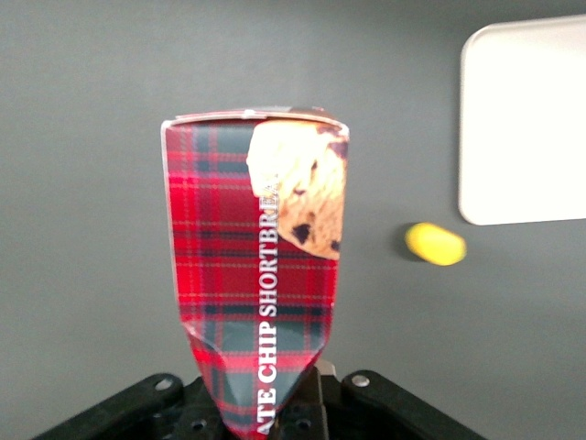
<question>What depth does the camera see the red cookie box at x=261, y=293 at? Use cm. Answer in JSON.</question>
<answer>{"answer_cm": 7.8}</answer>
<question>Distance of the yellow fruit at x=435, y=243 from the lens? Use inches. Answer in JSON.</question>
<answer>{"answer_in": 19.1}</answer>
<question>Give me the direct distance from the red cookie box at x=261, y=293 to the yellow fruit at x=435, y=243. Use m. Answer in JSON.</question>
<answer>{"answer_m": 0.453}</answer>
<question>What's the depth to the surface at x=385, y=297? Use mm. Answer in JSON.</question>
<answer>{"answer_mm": 556}</answer>
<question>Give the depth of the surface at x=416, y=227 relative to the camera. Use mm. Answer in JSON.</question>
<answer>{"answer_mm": 513}</answer>
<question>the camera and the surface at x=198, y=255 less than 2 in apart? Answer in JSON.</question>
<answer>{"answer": false}</answer>
